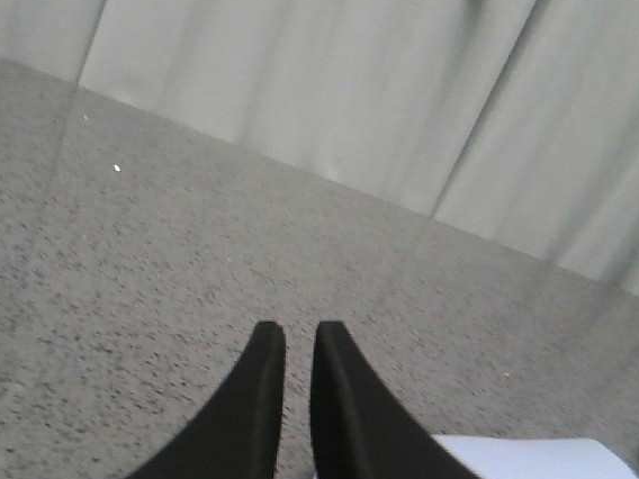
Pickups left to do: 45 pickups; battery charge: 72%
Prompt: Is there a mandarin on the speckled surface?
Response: no

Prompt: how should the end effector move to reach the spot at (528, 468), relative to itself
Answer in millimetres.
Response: 90 millimeters right / 103 millimeters down / 71 millimeters forward

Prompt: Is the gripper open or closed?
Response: slightly open

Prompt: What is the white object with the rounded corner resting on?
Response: the speckled grey surface

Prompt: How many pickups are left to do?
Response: There are 45 pickups left to do.

